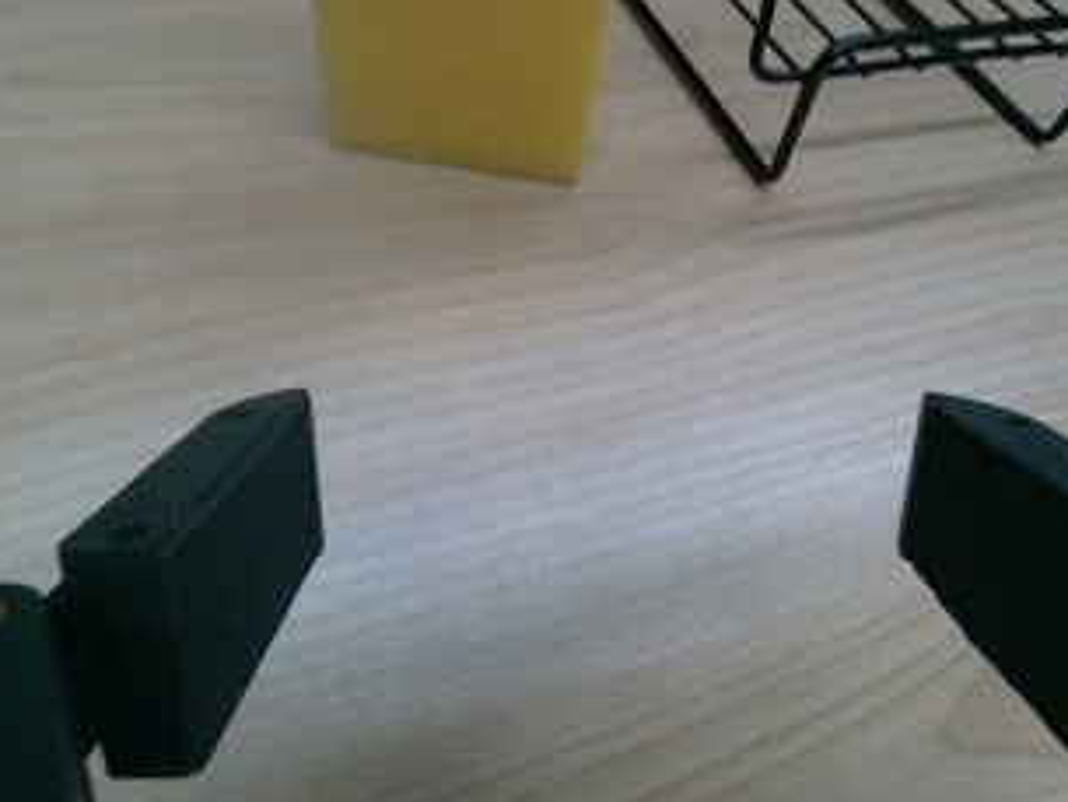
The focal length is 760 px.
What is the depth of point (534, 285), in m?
0.188
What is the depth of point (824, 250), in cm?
20.7
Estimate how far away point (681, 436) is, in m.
0.167
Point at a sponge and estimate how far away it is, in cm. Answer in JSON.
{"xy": [460, 47], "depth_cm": 18.0}
